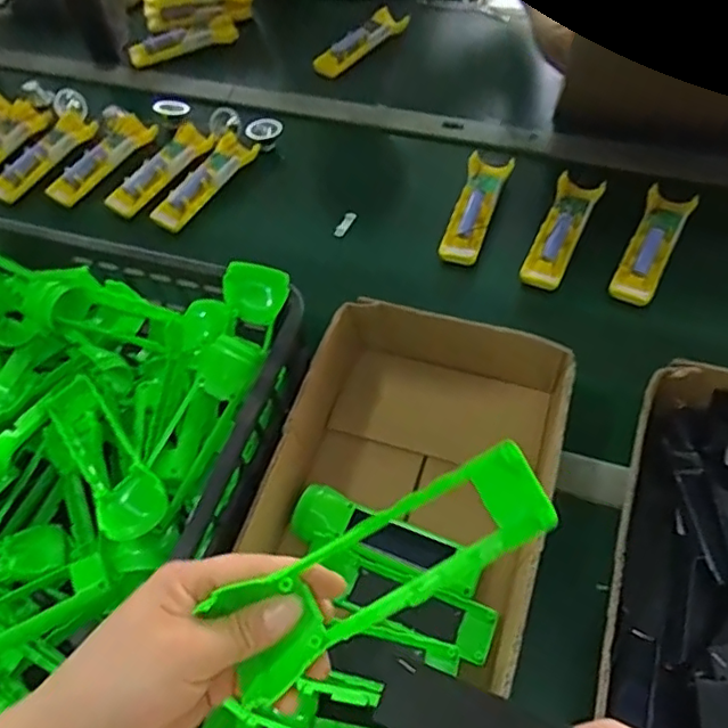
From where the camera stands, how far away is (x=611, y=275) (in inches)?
28.40

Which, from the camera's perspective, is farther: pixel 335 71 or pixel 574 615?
pixel 335 71

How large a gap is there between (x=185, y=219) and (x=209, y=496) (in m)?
0.461

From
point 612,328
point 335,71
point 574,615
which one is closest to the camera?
point 574,615

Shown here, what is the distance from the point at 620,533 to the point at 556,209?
1.332ft

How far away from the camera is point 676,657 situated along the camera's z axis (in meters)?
0.462

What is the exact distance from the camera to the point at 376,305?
611 mm

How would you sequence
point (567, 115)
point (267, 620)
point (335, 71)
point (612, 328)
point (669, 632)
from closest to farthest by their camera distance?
point (267, 620)
point (669, 632)
point (612, 328)
point (567, 115)
point (335, 71)

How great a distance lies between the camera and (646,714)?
17.51 inches

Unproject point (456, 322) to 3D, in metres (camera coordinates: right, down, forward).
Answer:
(0.087, -0.039, 0.613)

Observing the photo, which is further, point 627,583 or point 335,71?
point 335,71

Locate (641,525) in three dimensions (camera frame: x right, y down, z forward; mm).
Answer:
(216, 125, 501)

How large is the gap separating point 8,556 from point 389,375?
1.192ft

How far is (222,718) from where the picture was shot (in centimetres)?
48.4

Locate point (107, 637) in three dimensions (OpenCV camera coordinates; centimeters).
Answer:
(-11.0, 11.7, 28.0)

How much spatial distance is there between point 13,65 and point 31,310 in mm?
688

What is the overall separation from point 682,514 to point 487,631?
181 millimetres

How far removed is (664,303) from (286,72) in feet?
2.211

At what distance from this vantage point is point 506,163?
0.814m

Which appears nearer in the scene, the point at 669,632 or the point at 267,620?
the point at 267,620

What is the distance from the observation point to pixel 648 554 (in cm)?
49.2

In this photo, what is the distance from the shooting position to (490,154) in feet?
2.713

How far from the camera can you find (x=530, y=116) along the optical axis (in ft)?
3.263
